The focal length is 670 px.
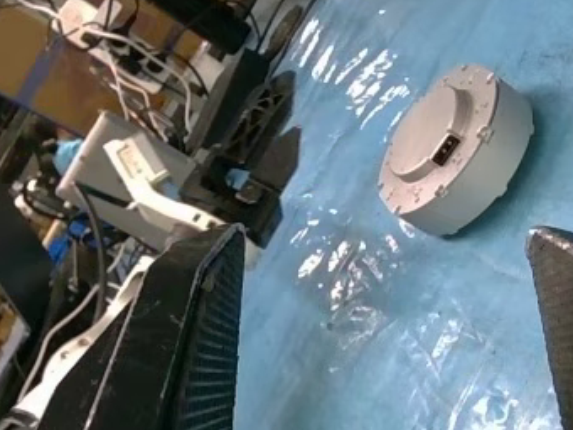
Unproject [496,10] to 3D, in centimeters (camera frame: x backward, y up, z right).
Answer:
(-42.3, 13.3, 13.7)

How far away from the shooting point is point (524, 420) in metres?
0.24

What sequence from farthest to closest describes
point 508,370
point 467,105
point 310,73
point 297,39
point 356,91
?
point 297,39, point 310,73, point 356,91, point 467,105, point 508,370

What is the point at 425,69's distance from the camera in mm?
475

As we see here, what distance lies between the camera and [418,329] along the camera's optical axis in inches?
12.95

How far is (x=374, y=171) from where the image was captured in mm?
462

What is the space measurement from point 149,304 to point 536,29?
353 mm

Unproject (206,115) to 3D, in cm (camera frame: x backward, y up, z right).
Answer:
(-94.8, 14.1, -11.3)

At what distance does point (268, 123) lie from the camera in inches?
28.73

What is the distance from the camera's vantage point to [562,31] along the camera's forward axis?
1.136ft

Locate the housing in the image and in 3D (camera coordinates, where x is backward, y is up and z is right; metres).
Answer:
[457,149], at (-0.308, 0.031, 0.080)

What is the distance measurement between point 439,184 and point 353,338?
0.375 feet

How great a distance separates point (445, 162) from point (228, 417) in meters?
0.25

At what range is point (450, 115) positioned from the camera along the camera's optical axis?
310mm

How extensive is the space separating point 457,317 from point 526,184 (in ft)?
0.23

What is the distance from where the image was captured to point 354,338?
1.240ft

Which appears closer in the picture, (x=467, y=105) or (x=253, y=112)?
(x=467, y=105)

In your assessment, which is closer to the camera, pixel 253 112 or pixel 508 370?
pixel 508 370
